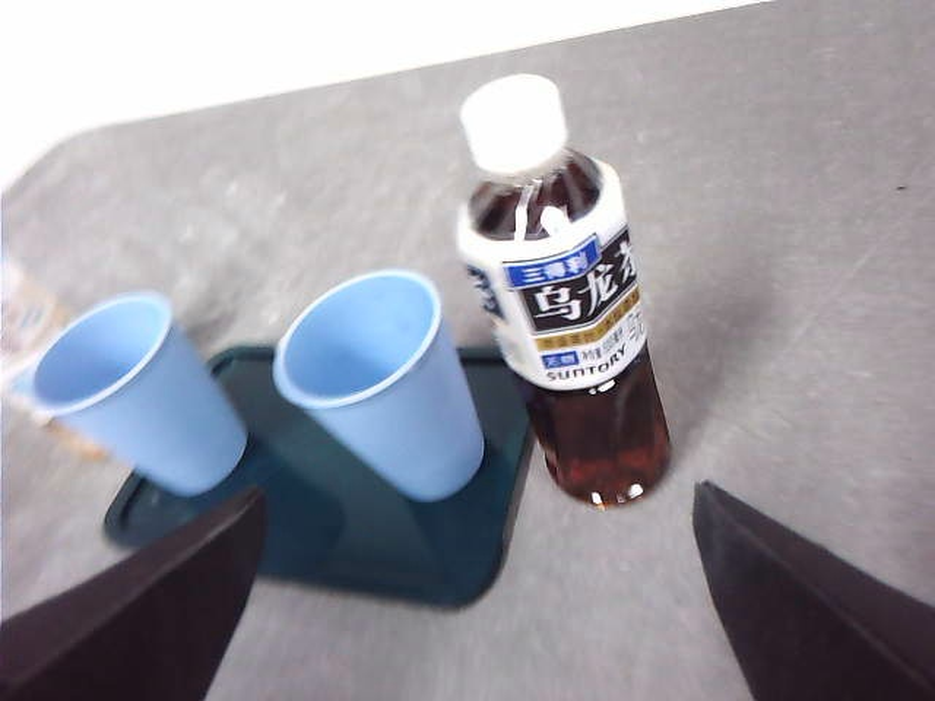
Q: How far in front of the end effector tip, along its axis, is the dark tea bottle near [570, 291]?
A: 0.115m
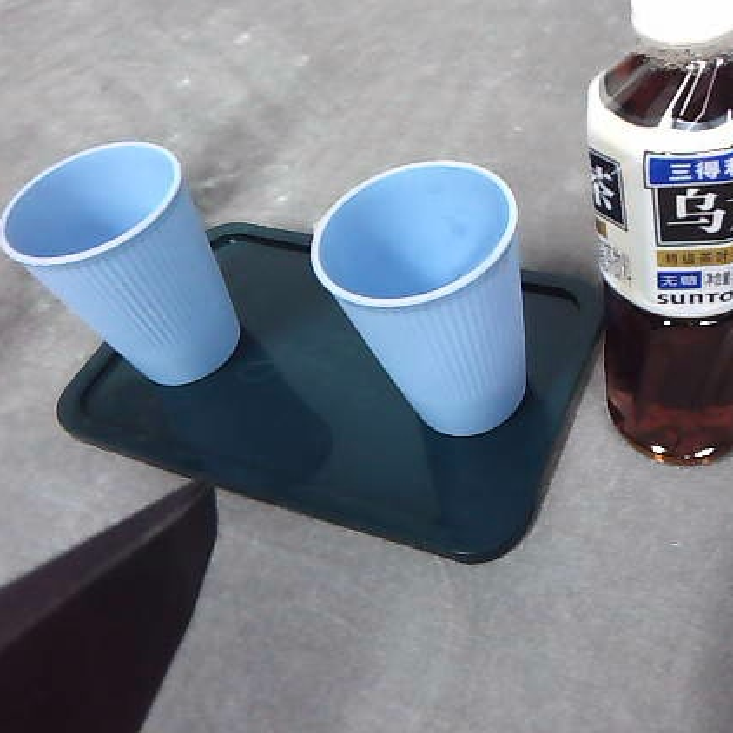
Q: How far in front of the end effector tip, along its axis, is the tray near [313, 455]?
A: 0.216m
